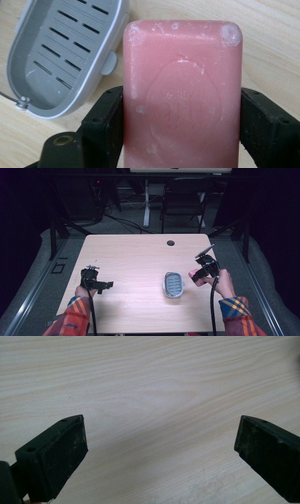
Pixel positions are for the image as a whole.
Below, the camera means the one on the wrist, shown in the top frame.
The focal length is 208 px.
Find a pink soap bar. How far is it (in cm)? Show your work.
Pixel: (181, 102)
Opposite edges: (124, 105), (240, 105)
Apparent size = 240 - 124 = 116 px
Actual size ~ 4.8 cm
Distance = focal length * actual size / apparent size = 208 * 4.8 / 116 = 8.6 cm
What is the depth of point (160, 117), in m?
0.08
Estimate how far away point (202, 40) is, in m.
0.08
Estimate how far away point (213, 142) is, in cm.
8.4
